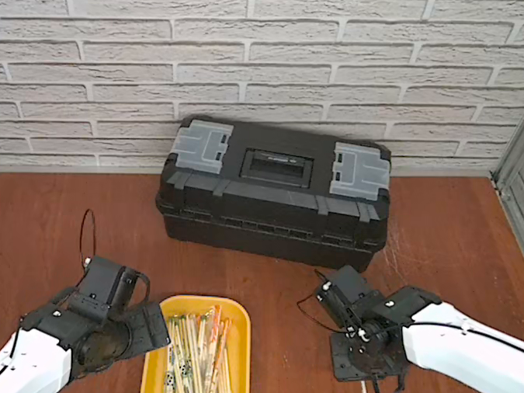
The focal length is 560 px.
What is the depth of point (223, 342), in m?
0.950
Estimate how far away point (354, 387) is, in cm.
92.6
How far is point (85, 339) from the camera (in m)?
0.605
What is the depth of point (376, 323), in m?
0.641
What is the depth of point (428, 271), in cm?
107.9
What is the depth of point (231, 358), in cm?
94.9
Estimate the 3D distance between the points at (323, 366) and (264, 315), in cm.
13.6
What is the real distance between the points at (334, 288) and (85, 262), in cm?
31.6
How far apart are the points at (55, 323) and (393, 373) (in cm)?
47.0
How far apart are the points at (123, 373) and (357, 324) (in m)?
0.420
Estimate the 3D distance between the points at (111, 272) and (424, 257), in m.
0.687
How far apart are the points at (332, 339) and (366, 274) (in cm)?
29.2
